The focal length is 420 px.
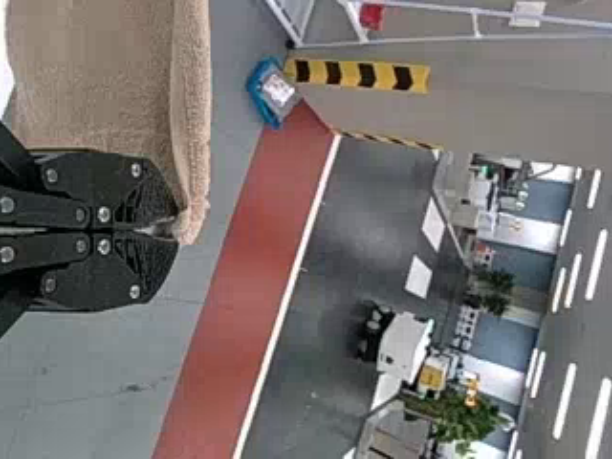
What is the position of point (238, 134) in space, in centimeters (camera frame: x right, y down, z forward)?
(-33.9, -47.5, 208.9)

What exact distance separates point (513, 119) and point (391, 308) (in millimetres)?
3997

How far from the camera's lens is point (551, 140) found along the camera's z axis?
208.1 cm

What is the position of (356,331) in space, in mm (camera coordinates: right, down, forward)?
(561, 1128, 4578)

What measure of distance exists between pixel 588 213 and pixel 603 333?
182.57 inches

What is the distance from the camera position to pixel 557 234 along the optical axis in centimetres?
1199.9

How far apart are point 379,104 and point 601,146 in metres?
1.123

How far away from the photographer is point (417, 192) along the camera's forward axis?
5.573m

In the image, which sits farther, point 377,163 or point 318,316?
point 377,163

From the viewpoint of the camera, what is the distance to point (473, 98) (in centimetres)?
193.2

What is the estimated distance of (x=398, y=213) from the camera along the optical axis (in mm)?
4997

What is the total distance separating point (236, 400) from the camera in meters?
2.653

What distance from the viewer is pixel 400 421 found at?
294.64 inches

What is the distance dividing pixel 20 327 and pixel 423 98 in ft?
6.409

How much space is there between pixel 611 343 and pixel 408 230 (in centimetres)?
293.5

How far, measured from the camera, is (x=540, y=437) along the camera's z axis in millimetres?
8044

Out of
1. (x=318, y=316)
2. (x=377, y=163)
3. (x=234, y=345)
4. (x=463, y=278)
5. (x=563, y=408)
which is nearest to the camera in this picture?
(x=234, y=345)

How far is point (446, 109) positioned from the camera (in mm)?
2115

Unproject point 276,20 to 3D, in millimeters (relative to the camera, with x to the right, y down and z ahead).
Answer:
(-152, -1083, 2135)

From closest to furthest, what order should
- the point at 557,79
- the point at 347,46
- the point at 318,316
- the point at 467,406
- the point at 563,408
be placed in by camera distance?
the point at 557,79 < the point at 347,46 < the point at 318,316 < the point at 563,408 < the point at 467,406

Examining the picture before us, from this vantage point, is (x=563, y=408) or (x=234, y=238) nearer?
(x=234, y=238)

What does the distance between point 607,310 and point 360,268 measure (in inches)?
160.00

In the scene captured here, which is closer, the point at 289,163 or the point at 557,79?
the point at 557,79
